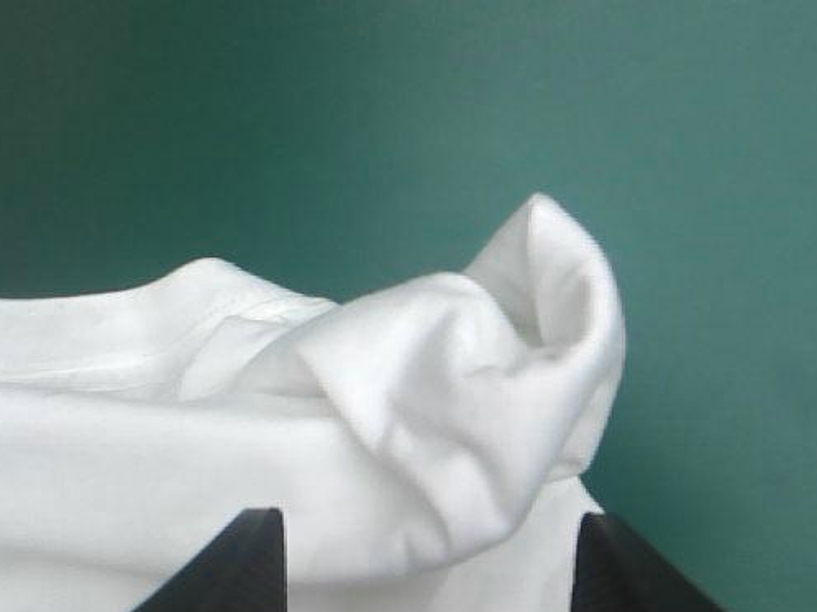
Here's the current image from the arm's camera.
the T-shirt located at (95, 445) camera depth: 16.1cm
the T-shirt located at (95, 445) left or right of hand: left
